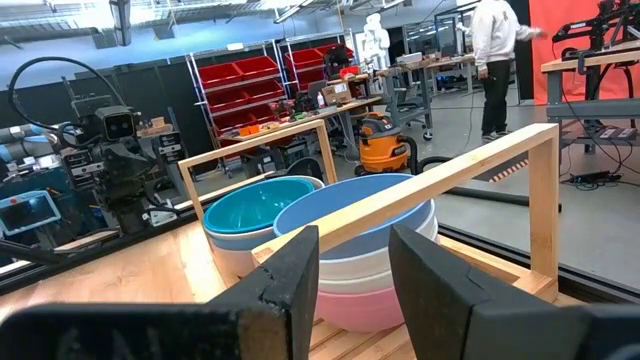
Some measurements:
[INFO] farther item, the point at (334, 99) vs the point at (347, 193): the point at (334, 99)
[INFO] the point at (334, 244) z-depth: 17 centimeters
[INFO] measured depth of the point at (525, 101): 460 centimeters
